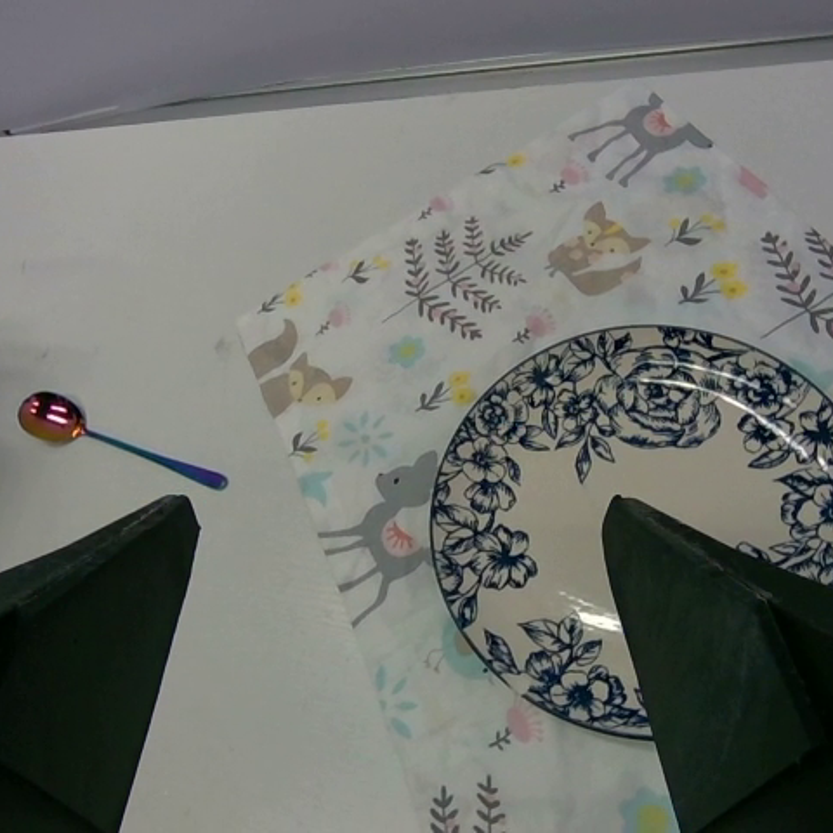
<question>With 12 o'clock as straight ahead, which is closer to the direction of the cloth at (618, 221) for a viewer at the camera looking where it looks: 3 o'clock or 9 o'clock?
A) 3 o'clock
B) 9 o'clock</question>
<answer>A) 3 o'clock</answer>
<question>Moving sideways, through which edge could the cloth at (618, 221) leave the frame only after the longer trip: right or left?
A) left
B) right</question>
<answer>A) left</answer>
